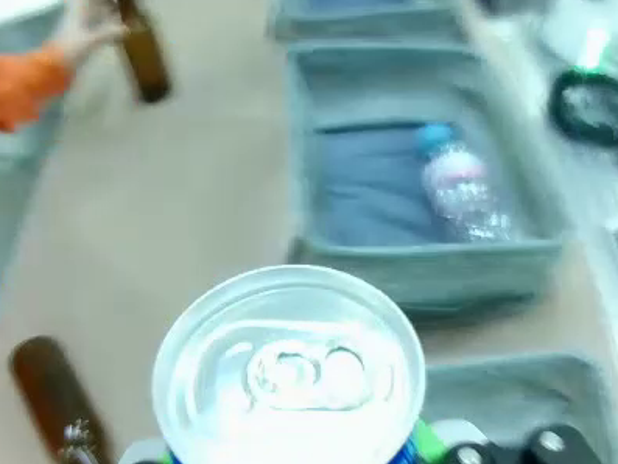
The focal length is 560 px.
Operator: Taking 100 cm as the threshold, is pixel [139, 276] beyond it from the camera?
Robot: no
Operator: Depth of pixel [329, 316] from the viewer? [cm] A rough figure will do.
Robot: Measured from the camera, pixel [329, 316] is 12 cm away.
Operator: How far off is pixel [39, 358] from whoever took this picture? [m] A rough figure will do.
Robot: From the viewpoint of this photo, pixel [39, 358] is 0.43 m away.
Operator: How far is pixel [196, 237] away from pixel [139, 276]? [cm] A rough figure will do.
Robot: The straight-line distance between pixel [196, 237] and pixel [139, 276] is 7 cm.
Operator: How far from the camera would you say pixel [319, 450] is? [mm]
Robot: Along the camera's viewing axis, pixel [319, 450] is 103 mm out.
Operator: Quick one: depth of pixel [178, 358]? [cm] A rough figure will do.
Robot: From the lens, pixel [178, 358] is about 12 cm away.
